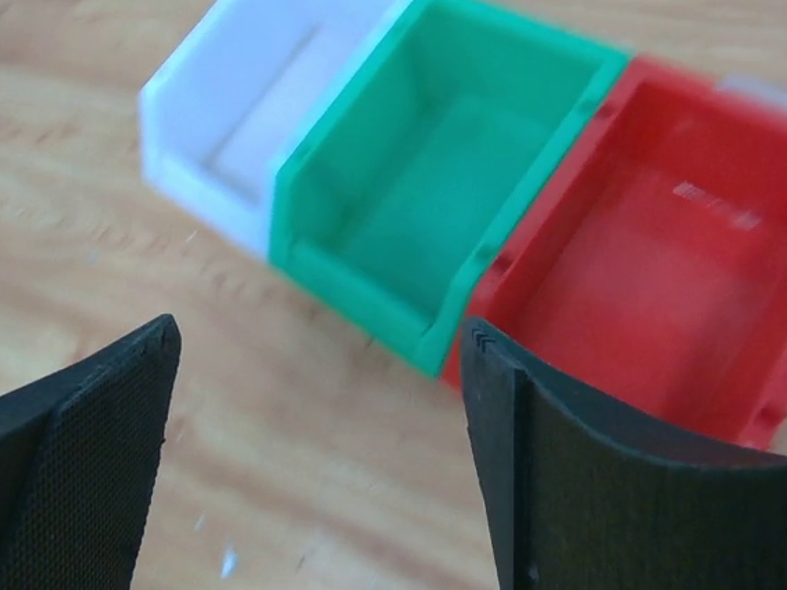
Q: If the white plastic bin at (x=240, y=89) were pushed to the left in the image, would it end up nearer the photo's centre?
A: No
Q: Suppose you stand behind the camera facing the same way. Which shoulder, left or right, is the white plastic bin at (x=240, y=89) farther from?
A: Right
